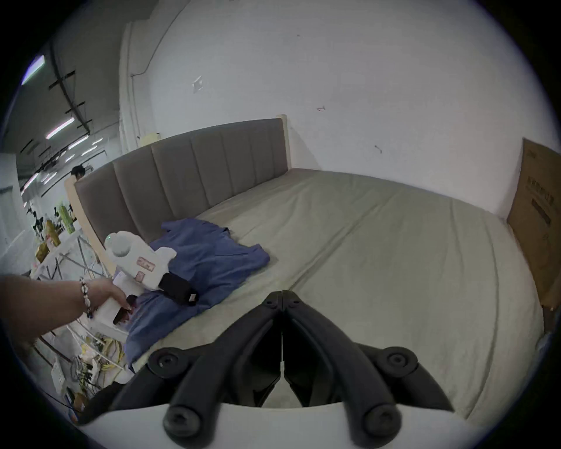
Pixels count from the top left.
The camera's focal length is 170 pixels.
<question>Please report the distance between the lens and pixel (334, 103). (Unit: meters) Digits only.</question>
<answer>0.742</answer>
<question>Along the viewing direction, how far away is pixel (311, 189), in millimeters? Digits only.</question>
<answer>744</answer>
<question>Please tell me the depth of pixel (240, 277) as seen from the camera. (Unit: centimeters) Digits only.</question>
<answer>36.2</answer>
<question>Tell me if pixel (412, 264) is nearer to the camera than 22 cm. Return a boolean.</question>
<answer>false</answer>
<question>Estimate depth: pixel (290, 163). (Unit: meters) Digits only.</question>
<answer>1.141</answer>
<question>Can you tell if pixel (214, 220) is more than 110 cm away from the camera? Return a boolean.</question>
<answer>false</answer>
